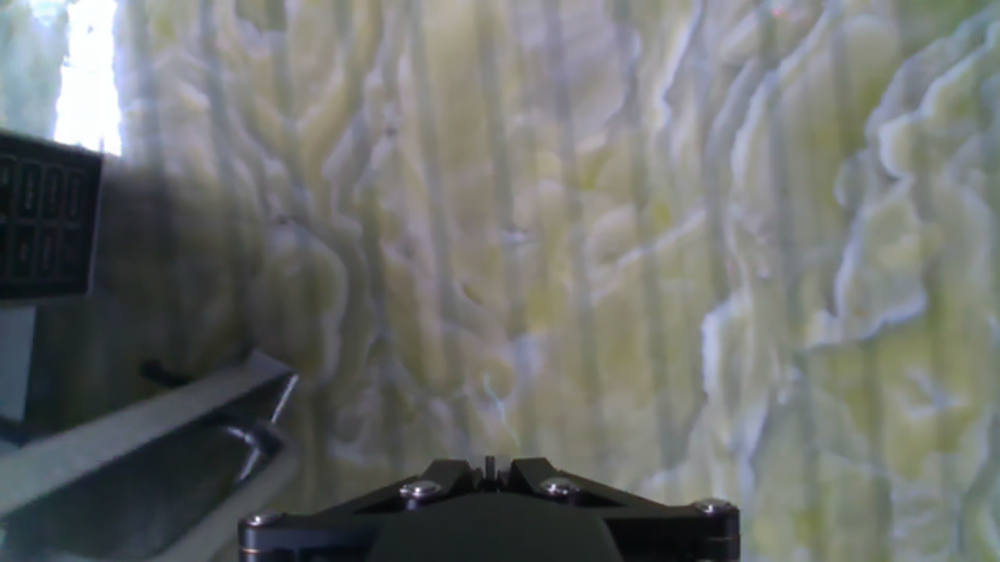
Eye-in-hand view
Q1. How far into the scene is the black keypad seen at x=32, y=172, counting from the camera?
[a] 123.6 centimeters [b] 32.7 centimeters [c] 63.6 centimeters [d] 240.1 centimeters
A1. [b]

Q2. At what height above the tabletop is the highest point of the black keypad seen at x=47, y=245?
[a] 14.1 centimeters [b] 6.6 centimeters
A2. [b]

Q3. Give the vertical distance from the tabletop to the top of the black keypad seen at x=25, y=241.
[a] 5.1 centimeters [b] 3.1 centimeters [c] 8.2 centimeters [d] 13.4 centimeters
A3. [c]

